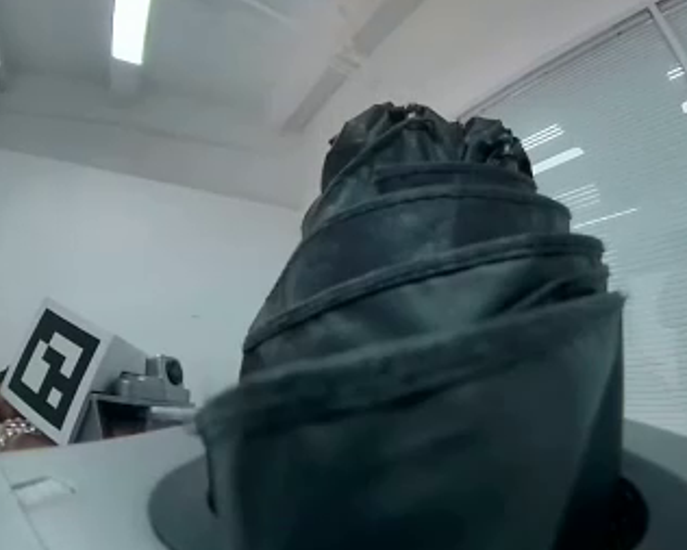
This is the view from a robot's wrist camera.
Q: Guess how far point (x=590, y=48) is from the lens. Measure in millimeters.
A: Roughly 1109 mm from the viewpoint.
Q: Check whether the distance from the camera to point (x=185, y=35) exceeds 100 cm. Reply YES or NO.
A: YES
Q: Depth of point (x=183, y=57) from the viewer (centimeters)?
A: It's 273.3 cm away.
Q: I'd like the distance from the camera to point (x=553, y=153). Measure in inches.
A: 52.5 in or so.
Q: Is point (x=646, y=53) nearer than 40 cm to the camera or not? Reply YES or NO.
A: NO
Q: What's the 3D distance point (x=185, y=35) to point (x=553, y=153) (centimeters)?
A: My estimate is 313.6 cm.
